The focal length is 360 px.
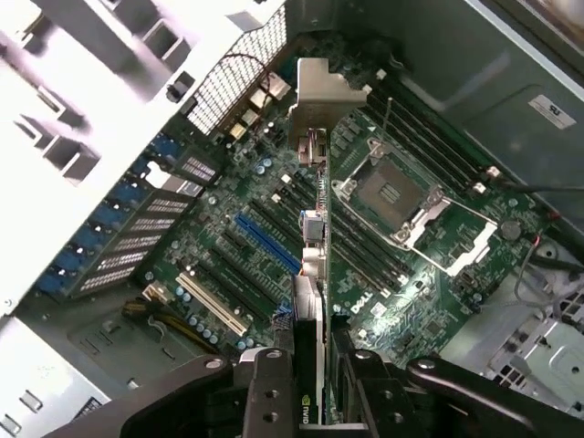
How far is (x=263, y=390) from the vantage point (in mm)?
86

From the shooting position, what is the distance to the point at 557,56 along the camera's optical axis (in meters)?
0.209

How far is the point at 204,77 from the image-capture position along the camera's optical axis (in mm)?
214

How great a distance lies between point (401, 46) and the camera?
1.028ft

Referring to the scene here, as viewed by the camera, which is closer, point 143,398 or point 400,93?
point 143,398

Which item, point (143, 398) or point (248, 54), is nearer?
point (143, 398)

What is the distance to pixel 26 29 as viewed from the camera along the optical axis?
363 millimetres

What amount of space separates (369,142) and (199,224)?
0.189 metres

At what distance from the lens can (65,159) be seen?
1.156ft

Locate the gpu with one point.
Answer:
(310, 284)

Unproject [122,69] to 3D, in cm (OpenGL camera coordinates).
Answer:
(-17.9, 16.3, -37.8)

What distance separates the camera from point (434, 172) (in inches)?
13.94

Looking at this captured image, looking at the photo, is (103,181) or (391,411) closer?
(391,411)

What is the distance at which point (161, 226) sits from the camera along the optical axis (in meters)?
0.329

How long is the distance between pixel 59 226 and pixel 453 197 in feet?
1.093

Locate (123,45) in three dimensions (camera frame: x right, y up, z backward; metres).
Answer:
(-0.169, 0.180, -0.359)

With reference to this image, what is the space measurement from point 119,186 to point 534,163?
33.7 cm

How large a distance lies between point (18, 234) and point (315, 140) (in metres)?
0.383
